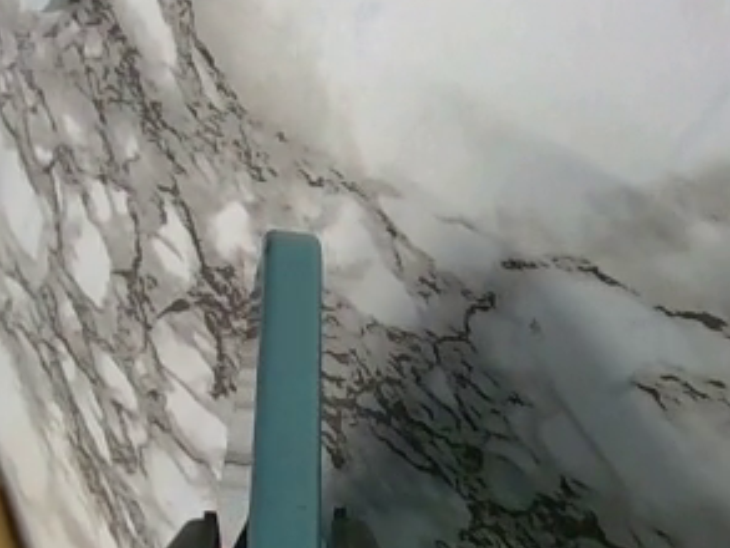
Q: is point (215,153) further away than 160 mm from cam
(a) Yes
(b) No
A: (a) Yes
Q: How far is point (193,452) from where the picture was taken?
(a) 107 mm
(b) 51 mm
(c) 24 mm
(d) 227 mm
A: (d) 227 mm
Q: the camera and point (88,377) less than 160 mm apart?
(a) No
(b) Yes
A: (a) No
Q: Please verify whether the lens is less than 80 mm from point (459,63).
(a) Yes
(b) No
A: (b) No
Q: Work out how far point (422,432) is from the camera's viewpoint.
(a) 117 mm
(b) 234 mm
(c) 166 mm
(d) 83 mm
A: (c) 166 mm
